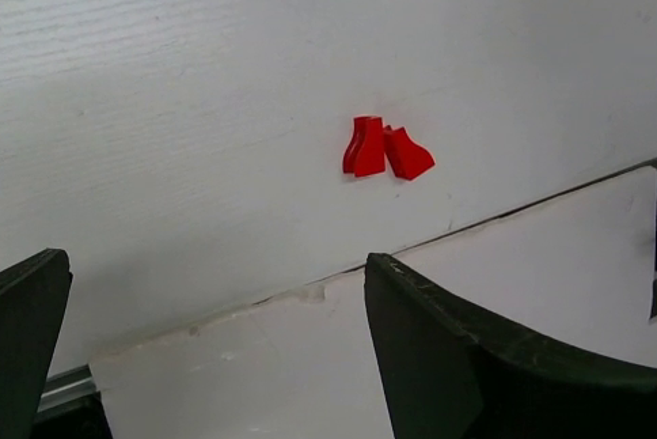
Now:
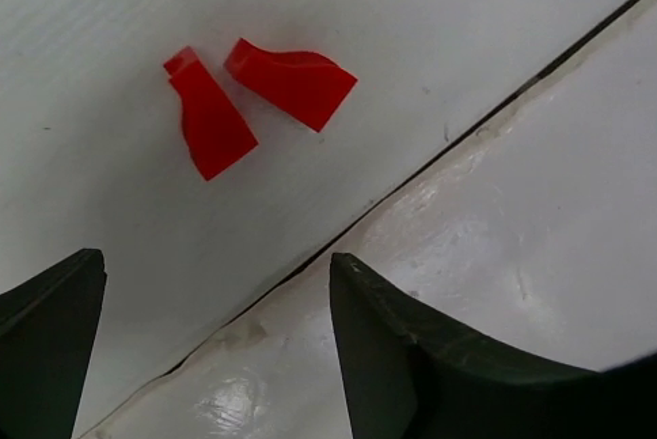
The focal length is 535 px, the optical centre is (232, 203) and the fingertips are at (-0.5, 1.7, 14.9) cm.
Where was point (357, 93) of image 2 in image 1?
[430, 172]
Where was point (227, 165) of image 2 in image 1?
[367, 174]
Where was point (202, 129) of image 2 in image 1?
[367, 150]
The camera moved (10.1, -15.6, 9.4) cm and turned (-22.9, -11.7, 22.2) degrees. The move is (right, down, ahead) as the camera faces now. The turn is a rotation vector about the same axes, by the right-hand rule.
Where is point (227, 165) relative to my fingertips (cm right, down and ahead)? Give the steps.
Same point in image 1: (367, 174)
Lens distortion: small
With the camera's turn undone = (367, 174) rotated by (22.9, 11.7, -22.2) degrees = (444, -153)
Shift in y = -153 − 165 = -318 px
Pixels from centre = -153 − 203 = -356 px
Depth = (focal length × move down − pixels from centre × move ahead) ÷ shift = (535 × (-15.6) − (-356) × 9.4) ÷ (-318) = (-8346 − (-3346.4)) ÷ (-318) = -4999.6 ÷ (-318) = 15.7 cm
Right of the camera = (x − centre x) × depth ÷ focal length = (227 − 232) × 15.7 ÷ 535 = -0.1 cm
Down from the camera = (y − centre y) × depth ÷ focal length = (165 − 203) × 15.7 ÷ 535 = -1.1 cm
From the fingertips = (right, down, depth) − fingertips = (-0.1, -1.1, 15.7) − (-0.5, 1.7, 14.9) = (0.4, -2.8, 0.8) cm
If I closed now, would that point be between the fingertips? no
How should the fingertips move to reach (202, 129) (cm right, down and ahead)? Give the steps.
Same point in image 1: (367, 150)
Lens distortion: small
With the camera's turn undone = (367, 150) rotated by (22.9, 11.7, -22.2) degrees = (436, -185)
Shift in y = -185 − 129 = -314 px
Pixels from centre = -185 − 203 = -388 px
Depth = (focal length × move down − pixels from centre × move ahead) ÷ shift = (535 × (-15.6) − (-388) × 9.4) ÷ (-314) = (-8346 − (-3647.2)) ÷ (-314) = -4698.8 ÷ (-314) = 15.0 cm
Right of the camera = (x − centre x) × depth ÷ focal length = (202 − 232) × 15.0 ÷ 535 = -0.8 cm
Down from the camera = (y − centre y) × depth ÷ focal length = (129 − 203) × 15.0 ÷ 535 = -2.1 cm
From the fingertips = (right, down, depth) − fingertips = (-0.8, -2.1, 15.0) − (-0.5, 1.7, 14.9) = (-0.3, -3.8, 0.1) cm
If I closed now, would that point be between the fingertips? no
